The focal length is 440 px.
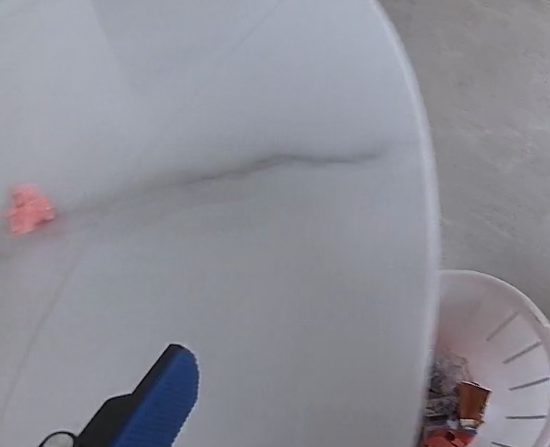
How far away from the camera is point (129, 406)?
0.280 ft

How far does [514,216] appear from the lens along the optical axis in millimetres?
1012

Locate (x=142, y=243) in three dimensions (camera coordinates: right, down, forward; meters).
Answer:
(-0.091, 0.013, 0.289)

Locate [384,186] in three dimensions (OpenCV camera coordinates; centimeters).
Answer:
(7.1, -2.5, 28.0)

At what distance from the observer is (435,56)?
1314 mm

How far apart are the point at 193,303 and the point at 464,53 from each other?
54.80 inches

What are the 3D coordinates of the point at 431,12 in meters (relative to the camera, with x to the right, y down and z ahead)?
(0.544, -0.797, 1.428)

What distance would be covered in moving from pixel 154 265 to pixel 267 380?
10.5 centimetres

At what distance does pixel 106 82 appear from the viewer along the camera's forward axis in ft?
1.24

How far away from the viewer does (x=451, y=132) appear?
45.70 inches

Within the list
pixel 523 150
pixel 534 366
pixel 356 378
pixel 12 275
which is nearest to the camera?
pixel 356 378

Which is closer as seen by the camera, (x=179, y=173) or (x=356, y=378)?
(x=356, y=378)

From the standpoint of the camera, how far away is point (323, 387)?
9.01 inches

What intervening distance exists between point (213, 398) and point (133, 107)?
243mm

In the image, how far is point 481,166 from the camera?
43.17 inches

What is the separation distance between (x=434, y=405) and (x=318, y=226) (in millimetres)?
423

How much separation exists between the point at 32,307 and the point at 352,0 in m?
0.38

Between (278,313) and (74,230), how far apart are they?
16.8 centimetres

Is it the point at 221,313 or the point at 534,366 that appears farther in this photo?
the point at 534,366

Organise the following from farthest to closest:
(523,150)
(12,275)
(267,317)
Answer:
(523,150), (12,275), (267,317)

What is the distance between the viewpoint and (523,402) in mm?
399

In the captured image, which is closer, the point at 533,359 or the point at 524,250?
the point at 533,359

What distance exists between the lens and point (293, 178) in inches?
11.55
